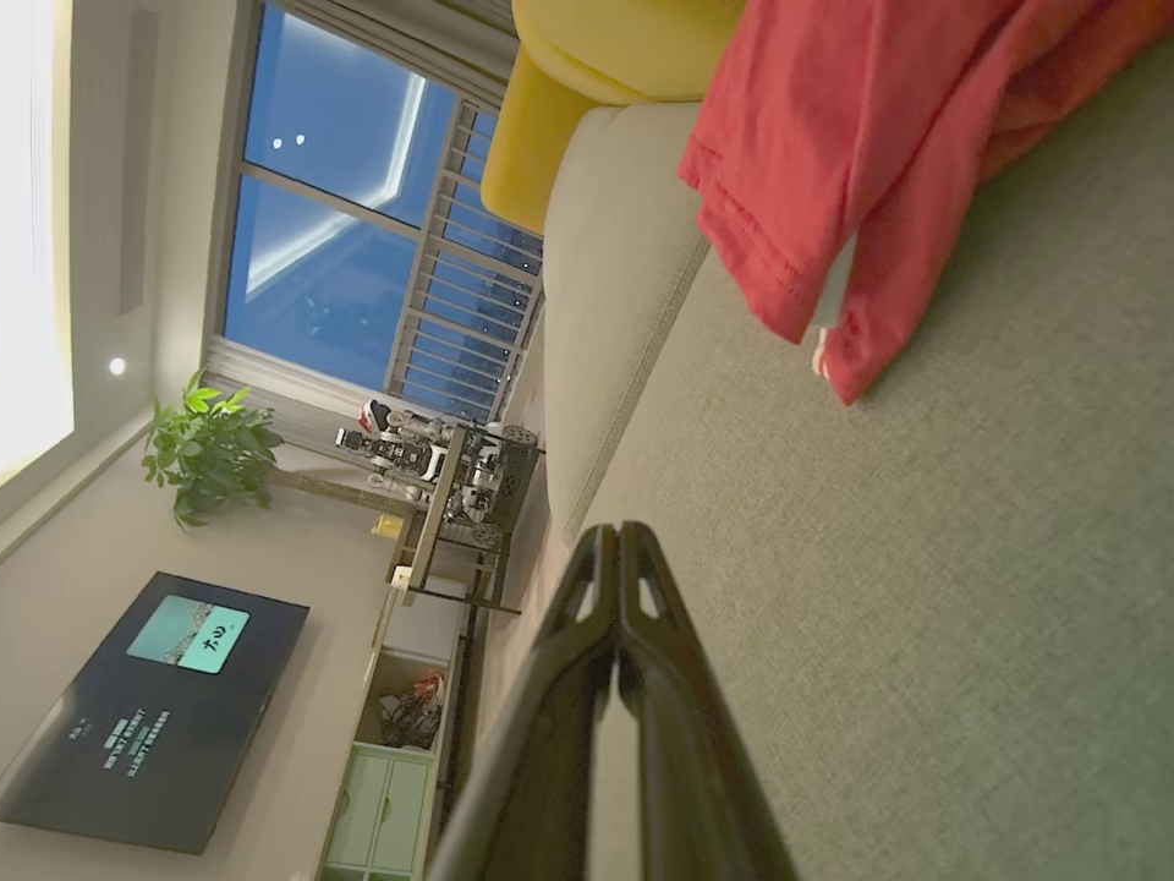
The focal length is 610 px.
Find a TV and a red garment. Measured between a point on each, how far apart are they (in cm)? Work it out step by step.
TV: pixel (121, 775), depth ≈ 208.2 cm
Red garment: pixel (882, 99), depth ≈ 15.2 cm
Gap in the image plane ≈ 220.5 cm
Depth gap = 208.2 - 15.2 = 193.0 cm
Straight-line distance = sqrt(gap in the image plane^2 + depth gap^2) = sqrt(220.5^2 + 193.0^2) = 293.0 cm
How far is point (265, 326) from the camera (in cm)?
377.3
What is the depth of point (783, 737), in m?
0.200
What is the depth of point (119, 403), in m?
3.356
